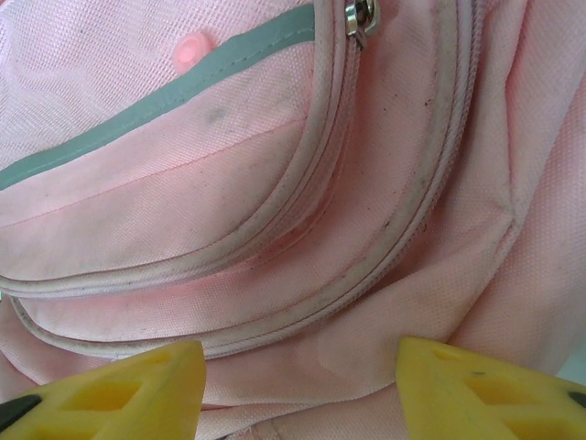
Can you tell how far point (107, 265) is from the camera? 12.1cm
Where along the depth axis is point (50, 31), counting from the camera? 12.6cm
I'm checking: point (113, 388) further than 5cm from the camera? yes
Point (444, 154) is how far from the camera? 8.7cm
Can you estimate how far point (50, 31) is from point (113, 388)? 12.4cm
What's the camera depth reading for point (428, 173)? 8.7cm
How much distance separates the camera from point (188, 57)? 10.5cm
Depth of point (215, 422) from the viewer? 10.8cm
